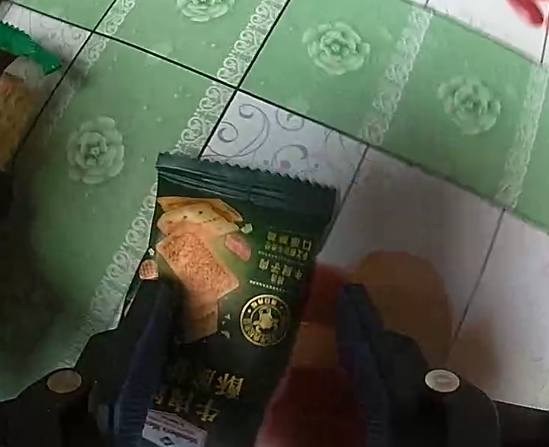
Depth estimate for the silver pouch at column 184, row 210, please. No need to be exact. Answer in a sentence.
This photo doesn't show any silver pouch.

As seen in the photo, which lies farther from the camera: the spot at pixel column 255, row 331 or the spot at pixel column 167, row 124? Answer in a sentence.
Out of the spot at pixel column 255, row 331 and the spot at pixel column 167, row 124, the one further from the camera is the spot at pixel column 167, row 124.

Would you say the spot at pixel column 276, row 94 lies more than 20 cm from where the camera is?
No

